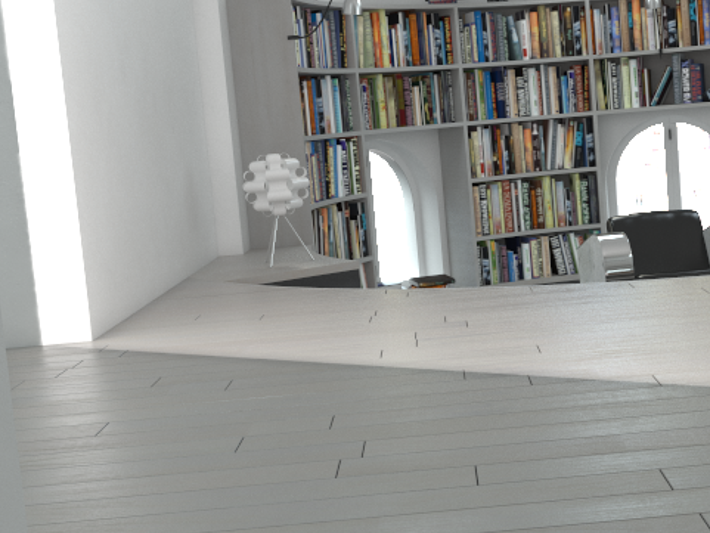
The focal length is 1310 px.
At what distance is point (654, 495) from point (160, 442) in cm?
117

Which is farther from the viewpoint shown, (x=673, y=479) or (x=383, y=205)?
(x=383, y=205)

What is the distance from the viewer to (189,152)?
253 inches

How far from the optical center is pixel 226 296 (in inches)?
208

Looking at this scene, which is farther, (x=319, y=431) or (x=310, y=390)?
(x=310, y=390)

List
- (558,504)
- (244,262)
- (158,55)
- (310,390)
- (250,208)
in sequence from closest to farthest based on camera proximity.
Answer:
(558,504)
(310,390)
(158,55)
(244,262)
(250,208)

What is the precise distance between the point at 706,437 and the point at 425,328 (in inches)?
65.1

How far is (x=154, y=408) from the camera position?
10.6 ft

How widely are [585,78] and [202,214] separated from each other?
3.38m

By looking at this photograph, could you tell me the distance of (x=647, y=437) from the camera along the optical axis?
247 cm

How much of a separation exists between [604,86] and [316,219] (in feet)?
8.18

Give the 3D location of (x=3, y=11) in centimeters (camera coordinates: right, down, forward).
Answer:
(-111, -82, 430)

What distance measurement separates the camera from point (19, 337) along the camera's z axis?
174 inches

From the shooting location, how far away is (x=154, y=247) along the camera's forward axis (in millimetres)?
5462

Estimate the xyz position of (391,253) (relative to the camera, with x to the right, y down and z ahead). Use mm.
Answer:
(852, -304, 29924)

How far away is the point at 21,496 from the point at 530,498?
3.02 feet

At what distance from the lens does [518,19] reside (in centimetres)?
890

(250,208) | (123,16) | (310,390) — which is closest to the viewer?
(310,390)

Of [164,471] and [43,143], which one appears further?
[43,143]

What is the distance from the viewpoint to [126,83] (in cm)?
521

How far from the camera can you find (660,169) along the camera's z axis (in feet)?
108

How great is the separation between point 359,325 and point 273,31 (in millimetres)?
3295

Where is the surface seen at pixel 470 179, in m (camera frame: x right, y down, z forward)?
(0.77, -0.58, 8.67)
